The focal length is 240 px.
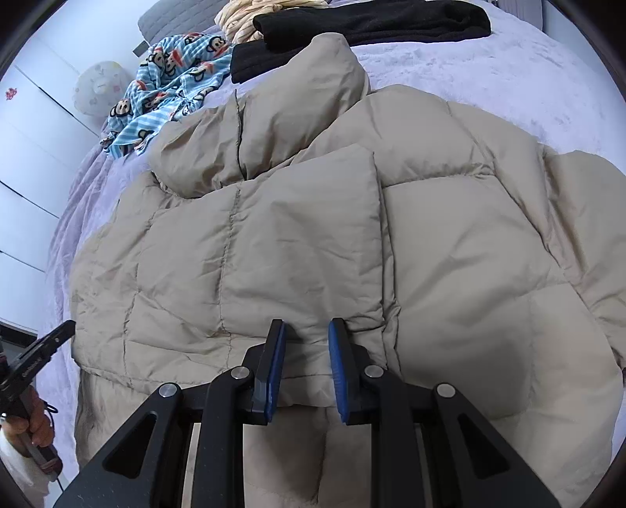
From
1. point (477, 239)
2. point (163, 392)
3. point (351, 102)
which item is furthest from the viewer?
point (351, 102)

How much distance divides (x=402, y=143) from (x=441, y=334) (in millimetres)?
104

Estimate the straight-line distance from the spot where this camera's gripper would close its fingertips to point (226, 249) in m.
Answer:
0.07

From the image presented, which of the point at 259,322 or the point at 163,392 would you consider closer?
the point at 163,392

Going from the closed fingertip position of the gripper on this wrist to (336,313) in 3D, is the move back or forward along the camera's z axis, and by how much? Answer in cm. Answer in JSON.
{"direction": "back", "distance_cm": 2.2}

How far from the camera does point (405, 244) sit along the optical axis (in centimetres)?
10.9

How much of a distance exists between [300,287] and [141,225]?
17.2cm

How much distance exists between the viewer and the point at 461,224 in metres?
0.10

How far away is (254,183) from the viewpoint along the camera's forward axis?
0.507 ft

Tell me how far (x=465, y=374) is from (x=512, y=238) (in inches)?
2.64

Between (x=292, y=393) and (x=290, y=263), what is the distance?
64 mm

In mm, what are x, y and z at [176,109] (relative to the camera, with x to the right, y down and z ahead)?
(-237, -290, 321)

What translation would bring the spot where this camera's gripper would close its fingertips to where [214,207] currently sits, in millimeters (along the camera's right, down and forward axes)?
(-64, -78, 25)

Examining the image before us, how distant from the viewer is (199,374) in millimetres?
125

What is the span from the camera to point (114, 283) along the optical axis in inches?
6.79

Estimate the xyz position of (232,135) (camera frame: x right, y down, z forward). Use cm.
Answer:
(-5.8, -10.4, 16.3)

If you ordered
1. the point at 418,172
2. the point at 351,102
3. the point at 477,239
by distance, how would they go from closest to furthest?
the point at 477,239 < the point at 418,172 < the point at 351,102

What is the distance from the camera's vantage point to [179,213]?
0.17 meters

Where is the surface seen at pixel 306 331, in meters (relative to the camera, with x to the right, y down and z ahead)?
(0.000, 0.030, 0.113)

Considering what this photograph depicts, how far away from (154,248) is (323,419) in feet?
0.56

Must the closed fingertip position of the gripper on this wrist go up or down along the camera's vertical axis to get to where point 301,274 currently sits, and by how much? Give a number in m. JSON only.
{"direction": "up", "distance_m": 0.034}

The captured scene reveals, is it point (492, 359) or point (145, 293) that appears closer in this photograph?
point (492, 359)

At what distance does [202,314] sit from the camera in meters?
0.13

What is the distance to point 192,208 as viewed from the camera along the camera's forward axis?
16.8 cm

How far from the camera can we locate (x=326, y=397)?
10.2cm
